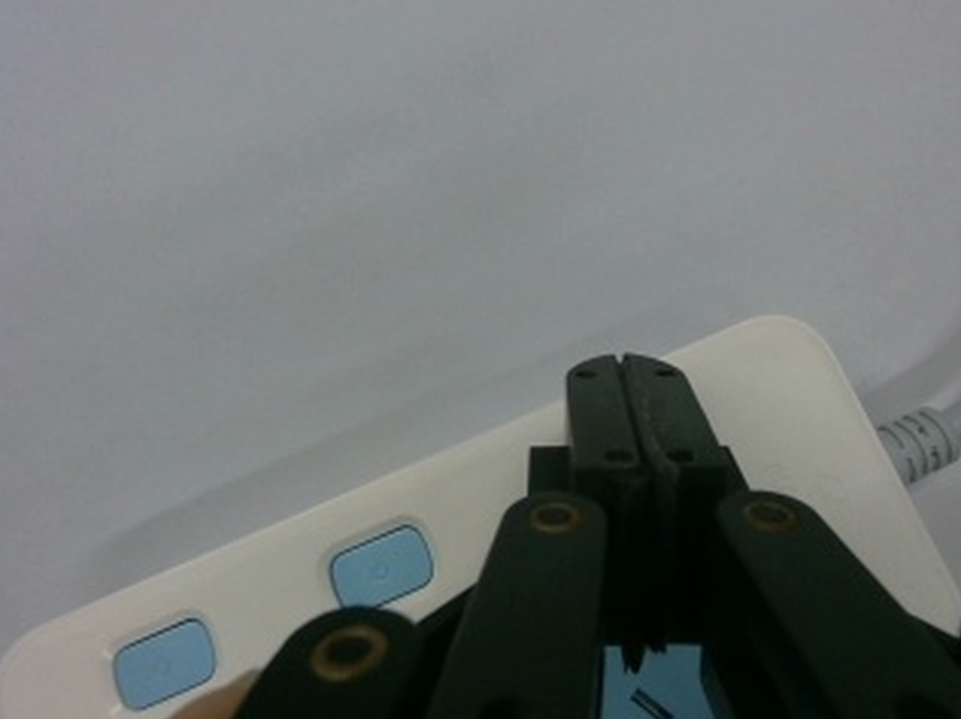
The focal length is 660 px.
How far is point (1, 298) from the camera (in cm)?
16.4
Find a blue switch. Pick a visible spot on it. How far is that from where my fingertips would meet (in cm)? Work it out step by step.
Where the fingertips would meet: pixel (623, 408), depth ≈ 11.4 cm
Blue switch: pixel (380, 568), depth ≈ 11.9 cm
Ahead = object depth − fingertip depth = 11.9 − 11.4 = 0.5 cm
Right of the fingertips ≈ -4.3 cm
Down from the fingertips ≈ 2.9 cm
Distance = √(ahead² + right² + down²) = √(0.5² + (-4.3)² + 2.9²) = 5.2 cm
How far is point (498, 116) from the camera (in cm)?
17.0
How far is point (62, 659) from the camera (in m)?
0.118
